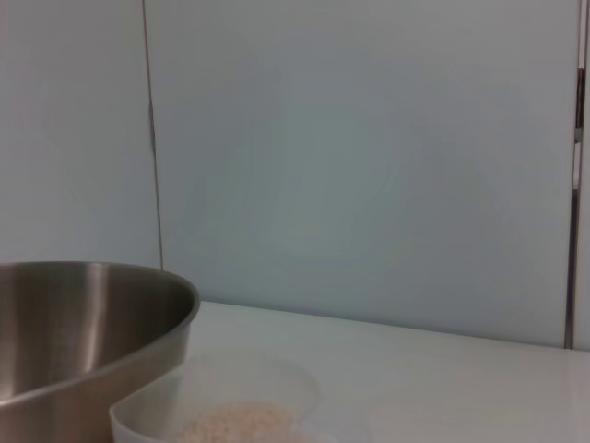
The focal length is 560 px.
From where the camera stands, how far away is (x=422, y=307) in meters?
0.504

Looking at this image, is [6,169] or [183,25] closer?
[183,25]

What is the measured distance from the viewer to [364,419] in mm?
358

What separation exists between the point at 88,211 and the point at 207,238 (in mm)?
171

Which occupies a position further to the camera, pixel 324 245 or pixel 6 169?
pixel 6 169

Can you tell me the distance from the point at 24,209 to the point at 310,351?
1.489 ft

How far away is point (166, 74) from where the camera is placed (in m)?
0.579

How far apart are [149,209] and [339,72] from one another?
26.8 centimetres

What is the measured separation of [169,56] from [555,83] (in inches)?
14.33

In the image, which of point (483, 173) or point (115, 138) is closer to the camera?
point (483, 173)

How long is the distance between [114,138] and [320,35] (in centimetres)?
26.9

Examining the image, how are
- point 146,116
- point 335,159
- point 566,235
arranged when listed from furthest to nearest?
point 146,116
point 335,159
point 566,235

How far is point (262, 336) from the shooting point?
0.496 metres

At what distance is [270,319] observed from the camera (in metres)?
0.536

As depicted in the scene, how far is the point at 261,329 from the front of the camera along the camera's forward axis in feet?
1.686

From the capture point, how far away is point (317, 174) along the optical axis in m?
0.524

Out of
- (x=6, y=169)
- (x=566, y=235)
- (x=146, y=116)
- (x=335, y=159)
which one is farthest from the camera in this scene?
(x=6, y=169)

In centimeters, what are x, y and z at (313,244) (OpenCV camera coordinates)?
(1.2, 2.1, 54.0)

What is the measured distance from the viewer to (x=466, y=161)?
0.462m

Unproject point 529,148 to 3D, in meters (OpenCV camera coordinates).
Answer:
(0.178, -0.058, 0.439)

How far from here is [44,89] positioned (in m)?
0.657

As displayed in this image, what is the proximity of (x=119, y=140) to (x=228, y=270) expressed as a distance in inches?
7.54

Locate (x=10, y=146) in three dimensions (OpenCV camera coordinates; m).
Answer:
(-0.361, -0.095, 0.701)
